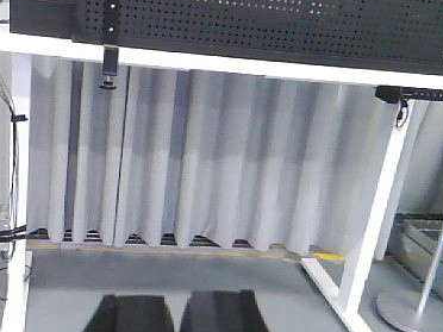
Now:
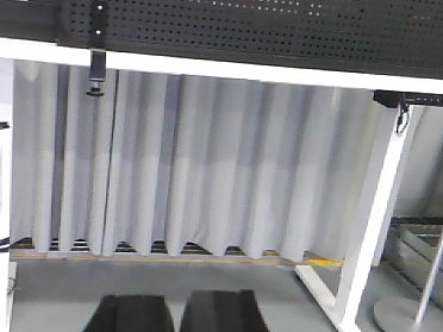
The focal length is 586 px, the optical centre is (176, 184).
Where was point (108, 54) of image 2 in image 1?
[121, 50]
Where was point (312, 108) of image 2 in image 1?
[317, 105]
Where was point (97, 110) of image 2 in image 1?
[109, 105]
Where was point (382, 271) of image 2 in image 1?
[386, 265]
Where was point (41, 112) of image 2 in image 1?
[56, 108]
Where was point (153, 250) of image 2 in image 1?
[162, 242]
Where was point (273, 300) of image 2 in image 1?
[279, 292]
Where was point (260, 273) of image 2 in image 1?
[267, 265]
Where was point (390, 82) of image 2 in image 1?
[389, 78]
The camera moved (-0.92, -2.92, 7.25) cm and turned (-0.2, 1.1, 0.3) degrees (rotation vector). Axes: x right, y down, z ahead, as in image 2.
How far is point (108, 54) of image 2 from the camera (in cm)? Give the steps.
Match in image 1: (121, 50)
Lens distortion: small
Without the rotation = (121, 50) rotated by (0.2, -1.1, -0.3) degrees = (109, 48)
Parallax in y = 48 - 54 = -6 px, too small to triangulate
Depth by eye ~ 113.2 cm
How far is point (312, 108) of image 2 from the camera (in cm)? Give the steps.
Match in image 1: (317, 105)
Lens distortion: small
Without the rotation = (317, 105) rotated by (0.2, -1.1, -0.3) degrees = (305, 103)
Parallax in x = 305 - 312 = -7 px, too small to triangulate
Depth by eye ~ 202.4 cm
